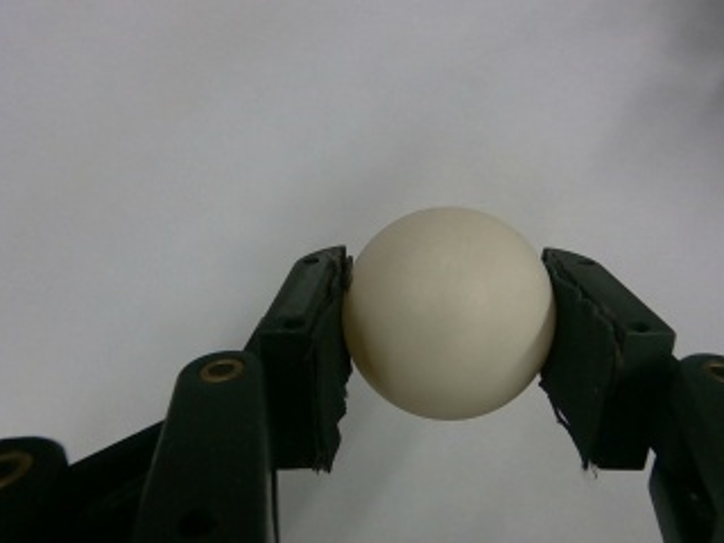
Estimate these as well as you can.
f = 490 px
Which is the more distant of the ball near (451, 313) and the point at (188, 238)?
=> point at (188, 238)
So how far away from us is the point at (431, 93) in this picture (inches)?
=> 9.9
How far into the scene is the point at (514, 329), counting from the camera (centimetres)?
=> 7.1
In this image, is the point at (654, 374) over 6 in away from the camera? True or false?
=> False.
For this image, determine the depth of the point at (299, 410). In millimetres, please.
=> 71
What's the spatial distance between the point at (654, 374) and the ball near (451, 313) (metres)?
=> 0.028
